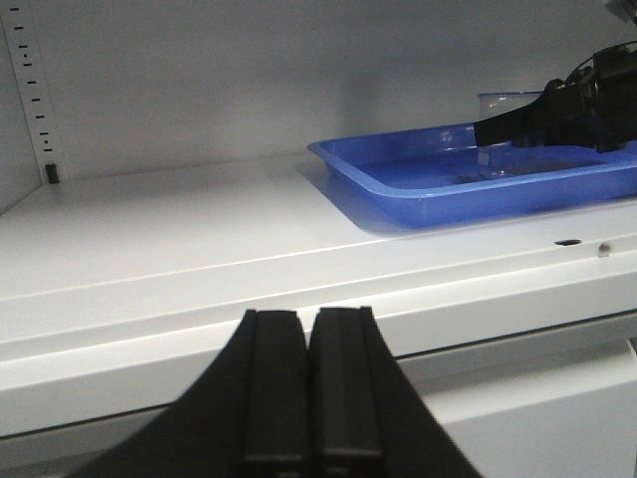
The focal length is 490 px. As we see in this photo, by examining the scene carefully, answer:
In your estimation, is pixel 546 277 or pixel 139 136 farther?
pixel 139 136

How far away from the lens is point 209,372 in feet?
0.284

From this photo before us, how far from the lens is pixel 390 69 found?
664 mm

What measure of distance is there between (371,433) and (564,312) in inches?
9.21

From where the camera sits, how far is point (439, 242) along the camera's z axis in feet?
1.026

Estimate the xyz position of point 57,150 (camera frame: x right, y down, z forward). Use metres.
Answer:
(-0.301, -0.079, 0.593)

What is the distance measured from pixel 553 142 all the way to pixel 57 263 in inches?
14.79

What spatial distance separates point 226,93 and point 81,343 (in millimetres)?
441

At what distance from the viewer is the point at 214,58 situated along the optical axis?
1.998ft

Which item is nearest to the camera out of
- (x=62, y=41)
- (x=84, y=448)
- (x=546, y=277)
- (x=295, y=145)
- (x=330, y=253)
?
(x=84, y=448)

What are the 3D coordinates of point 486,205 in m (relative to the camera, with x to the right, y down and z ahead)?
(0.119, -0.007, 0.331)

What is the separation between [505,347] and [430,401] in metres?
0.050

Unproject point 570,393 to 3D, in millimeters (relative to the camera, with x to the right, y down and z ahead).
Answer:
(149, 101, 283)

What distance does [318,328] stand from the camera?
101 millimetres

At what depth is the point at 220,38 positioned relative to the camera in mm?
605

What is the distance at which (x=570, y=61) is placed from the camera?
0.721 metres

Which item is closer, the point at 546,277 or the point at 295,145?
the point at 546,277

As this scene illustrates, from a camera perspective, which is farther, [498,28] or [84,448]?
[498,28]

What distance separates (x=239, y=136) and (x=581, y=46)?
0.514 metres

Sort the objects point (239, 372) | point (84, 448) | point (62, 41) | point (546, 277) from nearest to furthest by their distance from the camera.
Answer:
1. point (239, 372)
2. point (84, 448)
3. point (546, 277)
4. point (62, 41)

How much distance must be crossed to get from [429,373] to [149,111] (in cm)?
48.3

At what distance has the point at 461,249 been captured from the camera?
0.301m

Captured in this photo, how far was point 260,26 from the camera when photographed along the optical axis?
0.612m
